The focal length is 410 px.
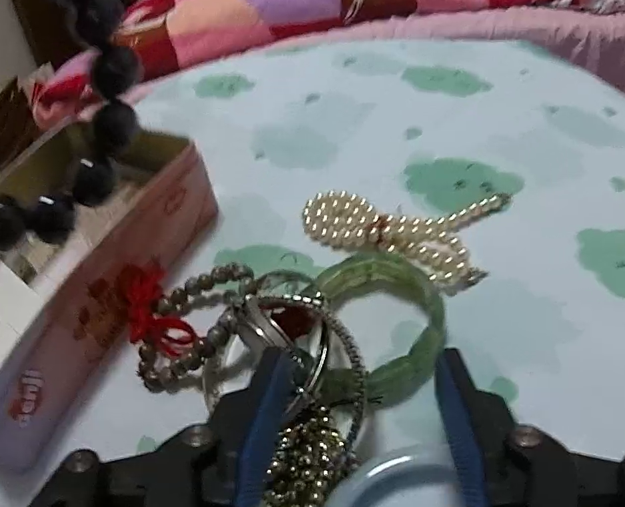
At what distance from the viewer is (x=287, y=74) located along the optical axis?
1.074 feet

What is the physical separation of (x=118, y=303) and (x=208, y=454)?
0.133 meters

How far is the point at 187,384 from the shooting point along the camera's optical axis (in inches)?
6.45

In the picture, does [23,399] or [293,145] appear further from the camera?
[293,145]

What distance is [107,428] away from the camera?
154mm

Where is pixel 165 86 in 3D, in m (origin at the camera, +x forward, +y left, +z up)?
(0.365, 0.149, 0.164)

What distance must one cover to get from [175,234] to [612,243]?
0.226 meters

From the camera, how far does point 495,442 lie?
7.1cm

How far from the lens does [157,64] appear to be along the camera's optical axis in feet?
2.498

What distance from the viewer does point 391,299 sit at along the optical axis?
175 millimetres

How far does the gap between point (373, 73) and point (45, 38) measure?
3625mm

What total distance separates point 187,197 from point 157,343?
3.10 inches

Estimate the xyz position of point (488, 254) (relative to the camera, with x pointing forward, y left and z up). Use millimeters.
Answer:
(178, -82, -1)

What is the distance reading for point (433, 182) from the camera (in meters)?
0.216

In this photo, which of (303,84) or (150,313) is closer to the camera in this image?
(150,313)

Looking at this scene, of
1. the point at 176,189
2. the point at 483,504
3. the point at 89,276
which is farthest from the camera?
the point at 176,189

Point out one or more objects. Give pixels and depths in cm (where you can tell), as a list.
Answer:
- green bangle (416, 326)
- open tin box (102, 267): 17.1 cm
- red knot (145, 301): 18.2 cm
- pearl necklace (403, 227)
- silver bead bracelet (199, 326)

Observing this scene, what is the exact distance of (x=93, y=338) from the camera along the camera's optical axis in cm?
17.3
